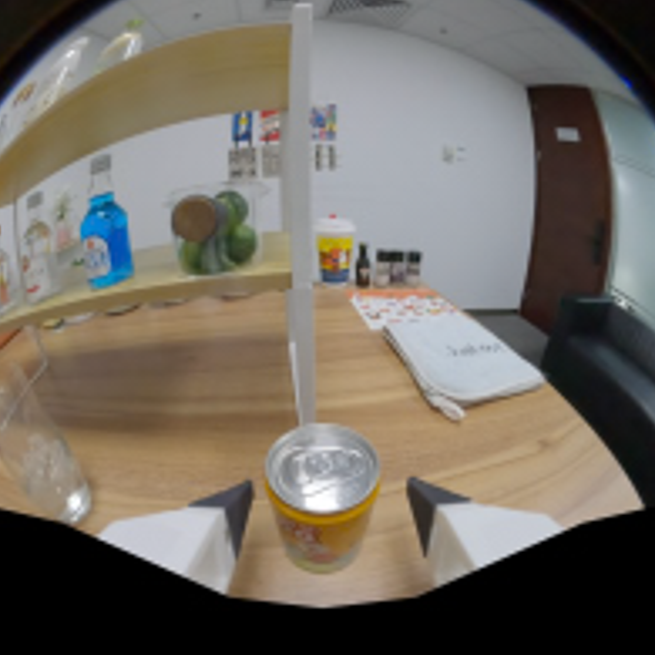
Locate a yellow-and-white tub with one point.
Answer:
(337,250)

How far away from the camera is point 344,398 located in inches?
12.21

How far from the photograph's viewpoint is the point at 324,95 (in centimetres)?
151.1

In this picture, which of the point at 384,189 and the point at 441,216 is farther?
the point at 441,216

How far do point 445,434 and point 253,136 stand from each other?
6.496 ft

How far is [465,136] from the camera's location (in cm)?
175.6

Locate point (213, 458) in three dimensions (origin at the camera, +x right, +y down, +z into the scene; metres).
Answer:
(-0.101, 0.115, 0.227)

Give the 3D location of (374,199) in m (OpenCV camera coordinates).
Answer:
(0.328, -0.896, 1.900)

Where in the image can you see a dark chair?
[619,387]

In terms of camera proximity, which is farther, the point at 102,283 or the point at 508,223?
the point at 508,223

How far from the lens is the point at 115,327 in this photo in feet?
1.55

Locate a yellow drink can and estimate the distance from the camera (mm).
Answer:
(324, 498), 106 mm

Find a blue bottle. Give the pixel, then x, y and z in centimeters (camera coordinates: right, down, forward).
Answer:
(105,243), at (-14.9, -6.0, 15.0)

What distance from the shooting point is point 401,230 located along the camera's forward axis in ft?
6.66

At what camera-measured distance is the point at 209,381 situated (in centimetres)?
33.3

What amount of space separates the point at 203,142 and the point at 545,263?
9.710 ft

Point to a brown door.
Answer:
(565, 193)

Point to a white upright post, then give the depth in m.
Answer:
[300, 203], 0.148 m

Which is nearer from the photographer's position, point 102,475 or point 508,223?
point 102,475

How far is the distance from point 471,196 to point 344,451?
8.087ft

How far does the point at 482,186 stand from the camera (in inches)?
77.21

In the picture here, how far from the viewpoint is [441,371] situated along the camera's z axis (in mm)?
321

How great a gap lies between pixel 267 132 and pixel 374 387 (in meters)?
1.89
